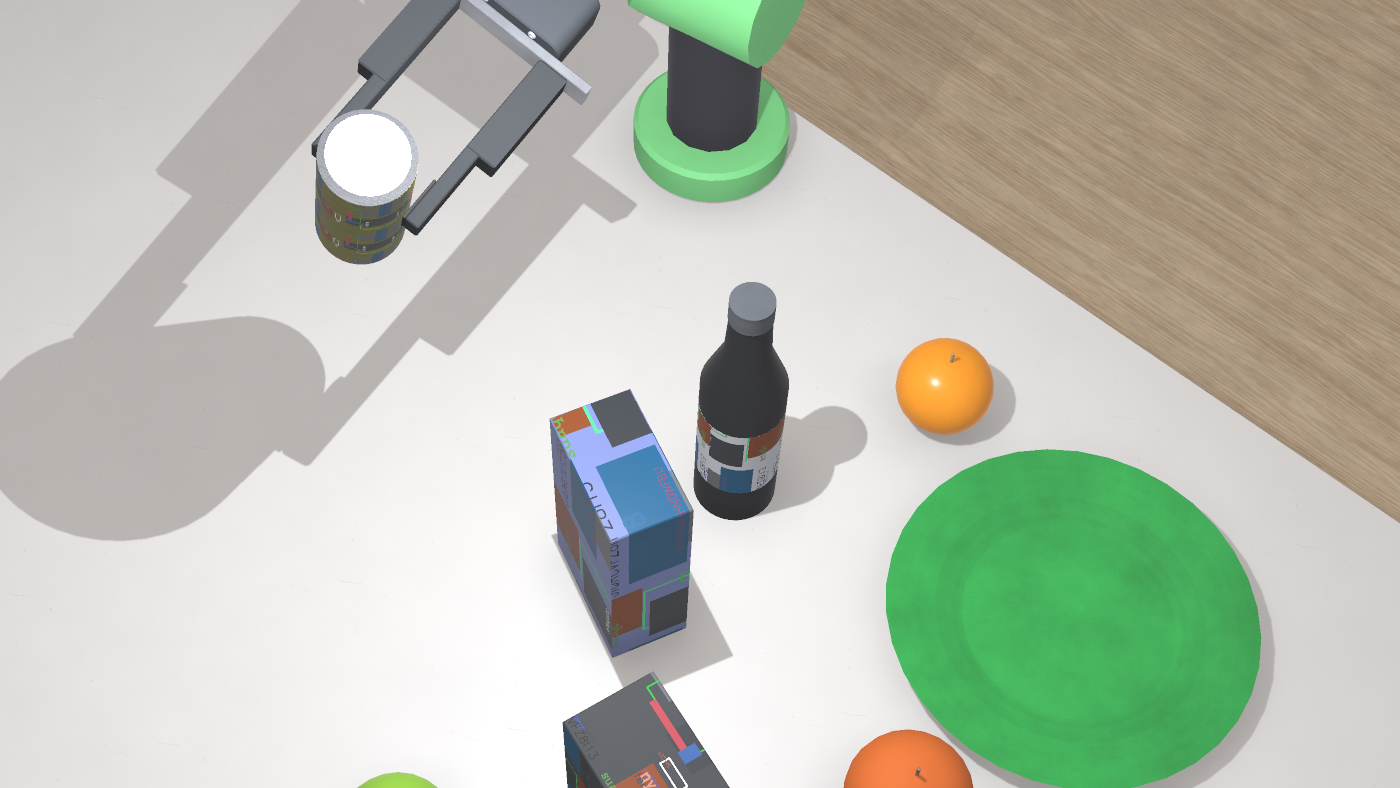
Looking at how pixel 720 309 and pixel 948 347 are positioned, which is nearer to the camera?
pixel 948 347

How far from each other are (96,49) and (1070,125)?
1409mm

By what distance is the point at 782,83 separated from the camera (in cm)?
251.1

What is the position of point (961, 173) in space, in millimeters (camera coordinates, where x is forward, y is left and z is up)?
(2434, -355, 299)

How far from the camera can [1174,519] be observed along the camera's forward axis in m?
1.30

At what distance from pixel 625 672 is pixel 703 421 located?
182 millimetres

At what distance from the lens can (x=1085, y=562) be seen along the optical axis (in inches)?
50.72

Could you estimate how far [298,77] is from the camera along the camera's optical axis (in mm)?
1516

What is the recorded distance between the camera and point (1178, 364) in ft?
7.47

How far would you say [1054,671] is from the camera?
124.2 centimetres

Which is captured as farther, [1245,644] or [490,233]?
[490,233]

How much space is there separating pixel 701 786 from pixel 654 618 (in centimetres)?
22.3

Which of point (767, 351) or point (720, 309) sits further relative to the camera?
point (720, 309)

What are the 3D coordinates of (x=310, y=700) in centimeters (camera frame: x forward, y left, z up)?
(121.5, 26.4, -20.8)

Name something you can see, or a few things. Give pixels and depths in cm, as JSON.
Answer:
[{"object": "plate", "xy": [1073, 619], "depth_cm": 126.4}, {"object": "box", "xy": [622, 521], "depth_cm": 110.4}]

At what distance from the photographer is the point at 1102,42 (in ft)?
8.45

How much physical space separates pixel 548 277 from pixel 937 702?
1.497ft

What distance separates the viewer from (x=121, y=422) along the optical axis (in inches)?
52.29
